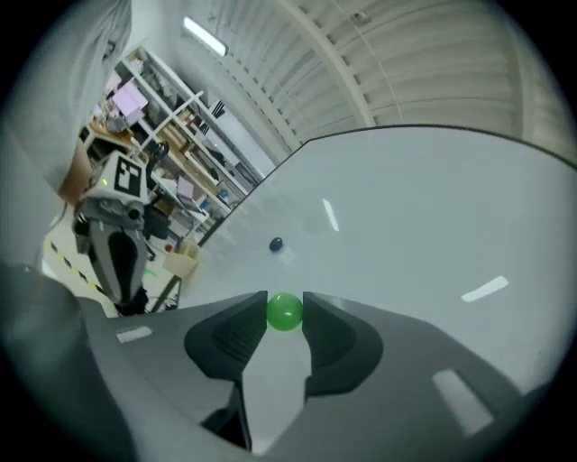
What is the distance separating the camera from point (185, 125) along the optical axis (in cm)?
135.1

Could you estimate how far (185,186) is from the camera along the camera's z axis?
1480 millimetres

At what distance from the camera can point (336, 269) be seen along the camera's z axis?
164mm

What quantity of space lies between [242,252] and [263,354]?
0.22 metres

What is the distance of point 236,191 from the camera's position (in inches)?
84.44

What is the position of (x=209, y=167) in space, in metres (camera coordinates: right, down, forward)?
(-1.192, -0.925, 1.781)

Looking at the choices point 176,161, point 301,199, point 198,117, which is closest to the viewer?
point 301,199

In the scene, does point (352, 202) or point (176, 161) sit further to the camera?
point (176, 161)

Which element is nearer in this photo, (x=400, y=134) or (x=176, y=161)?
(x=400, y=134)

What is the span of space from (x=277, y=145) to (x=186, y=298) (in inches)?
110.65

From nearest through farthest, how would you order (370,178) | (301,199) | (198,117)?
(370,178) → (301,199) → (198,117)

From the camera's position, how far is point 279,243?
250 mm

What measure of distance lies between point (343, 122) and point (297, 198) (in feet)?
5.77

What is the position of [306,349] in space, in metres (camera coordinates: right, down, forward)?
(0.019, 0.131, 0.118)

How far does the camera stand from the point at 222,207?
2.04 metres

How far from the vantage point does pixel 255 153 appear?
10.215 feet

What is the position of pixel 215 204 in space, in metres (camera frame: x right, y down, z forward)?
(-1.202, -0.403, 2.073)

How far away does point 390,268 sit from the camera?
125 millimetres

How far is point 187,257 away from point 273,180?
42.2 cm

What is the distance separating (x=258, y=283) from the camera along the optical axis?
0.732ft

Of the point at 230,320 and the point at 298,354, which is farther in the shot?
the point at 298,354

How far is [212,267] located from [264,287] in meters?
0.23
